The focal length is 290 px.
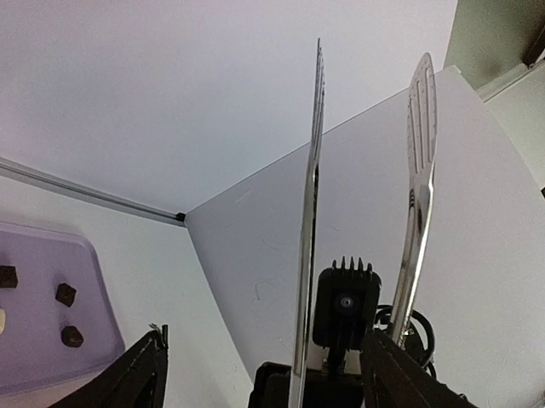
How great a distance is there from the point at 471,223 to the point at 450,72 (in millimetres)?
472

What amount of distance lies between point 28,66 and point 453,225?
903mm

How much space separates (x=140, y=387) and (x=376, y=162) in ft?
2.52

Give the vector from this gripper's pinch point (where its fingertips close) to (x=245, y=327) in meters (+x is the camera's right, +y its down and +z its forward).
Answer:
(-0.051, 0.302, 0.653)

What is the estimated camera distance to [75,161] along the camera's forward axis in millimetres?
445

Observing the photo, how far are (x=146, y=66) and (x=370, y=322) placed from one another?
1.338 ft

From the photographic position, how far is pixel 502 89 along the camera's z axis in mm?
1144

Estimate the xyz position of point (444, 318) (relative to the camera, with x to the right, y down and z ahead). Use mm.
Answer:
(453, 301, 593)

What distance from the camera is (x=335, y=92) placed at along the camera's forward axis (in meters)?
0.64

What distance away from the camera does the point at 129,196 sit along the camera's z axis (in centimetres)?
63.7

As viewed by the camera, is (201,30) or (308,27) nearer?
(201,30)

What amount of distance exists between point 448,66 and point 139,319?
3.494 feet

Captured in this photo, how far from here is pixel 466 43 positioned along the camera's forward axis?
0.84 metres

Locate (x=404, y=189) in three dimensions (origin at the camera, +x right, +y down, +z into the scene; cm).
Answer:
(36.6, -2.4, 70.1)

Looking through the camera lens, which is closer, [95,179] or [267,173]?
[95,179]

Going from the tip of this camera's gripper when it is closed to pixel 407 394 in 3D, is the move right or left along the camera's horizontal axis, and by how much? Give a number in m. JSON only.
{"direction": "right", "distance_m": 0.038}

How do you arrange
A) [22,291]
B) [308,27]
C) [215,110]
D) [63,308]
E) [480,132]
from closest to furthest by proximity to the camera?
[22,291]
[63,308]
[308,27]
[215,110]
[480,132]

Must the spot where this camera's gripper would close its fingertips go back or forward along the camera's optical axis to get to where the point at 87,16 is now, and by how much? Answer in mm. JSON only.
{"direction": "forward", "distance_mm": 156}

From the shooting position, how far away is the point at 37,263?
0.32 metres

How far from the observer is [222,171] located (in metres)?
0.75

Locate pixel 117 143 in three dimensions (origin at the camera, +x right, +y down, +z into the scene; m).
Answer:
(-0.264, -0.100, 0.468)

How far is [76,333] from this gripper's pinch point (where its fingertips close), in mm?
360

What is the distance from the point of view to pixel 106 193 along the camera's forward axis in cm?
57.5

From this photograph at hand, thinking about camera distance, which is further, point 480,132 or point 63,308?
point 480,132

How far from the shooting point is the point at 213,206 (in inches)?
33.92

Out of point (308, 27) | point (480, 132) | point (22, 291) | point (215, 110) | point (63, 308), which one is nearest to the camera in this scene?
point (22, 291)

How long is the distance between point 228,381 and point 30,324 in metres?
0.47
